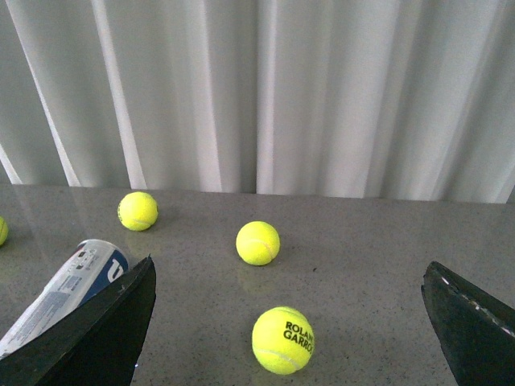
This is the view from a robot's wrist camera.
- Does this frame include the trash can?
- No
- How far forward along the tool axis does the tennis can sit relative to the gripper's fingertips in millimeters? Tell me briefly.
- 186 millimeters forward.
